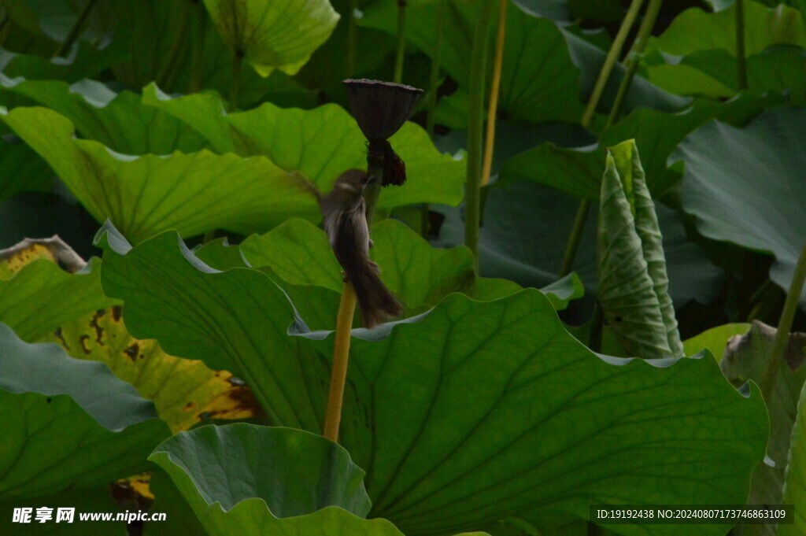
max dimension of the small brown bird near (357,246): 14.3 cm
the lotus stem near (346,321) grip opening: 1.5 cm
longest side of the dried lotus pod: 10.2 cm
